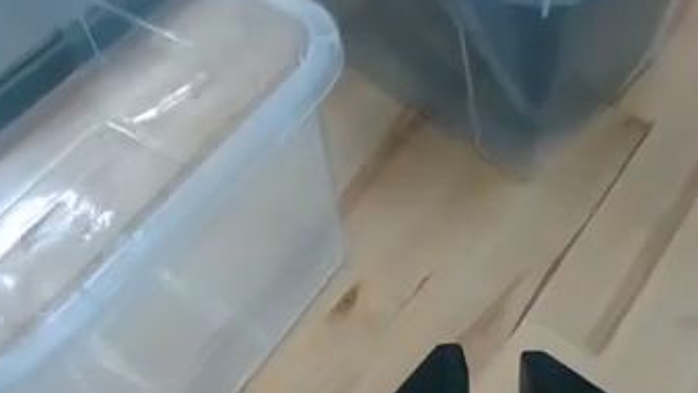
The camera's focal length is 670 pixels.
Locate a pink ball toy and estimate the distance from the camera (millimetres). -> pink ball toy not found
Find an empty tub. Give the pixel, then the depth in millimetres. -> 42,153, 423 mm
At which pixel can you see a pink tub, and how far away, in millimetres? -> not in view
